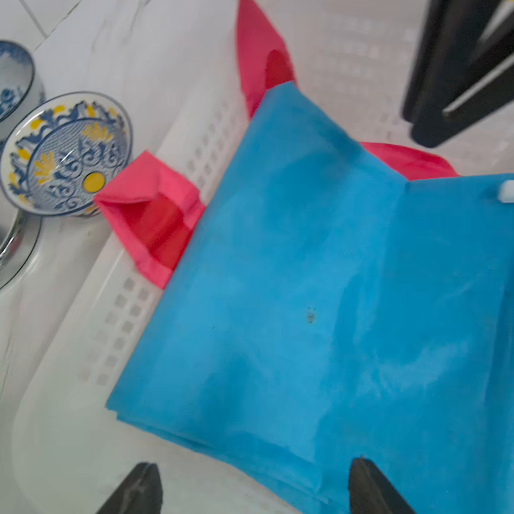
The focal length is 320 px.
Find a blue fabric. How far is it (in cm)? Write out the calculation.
Location: (350, 329)
Edge pixels: (301, 510), (415, 181)
Apparent size = √((415 − 301)² + (510 − 181)²) = 348 px
Physical size ≈ 21.5 cm
Distance from the camera = focal length × physical size / apparent size = 320 × 21.5 / 348 = 19.8 cm
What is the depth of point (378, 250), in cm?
22.5
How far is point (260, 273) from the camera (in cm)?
20.5
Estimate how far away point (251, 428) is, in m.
0.188
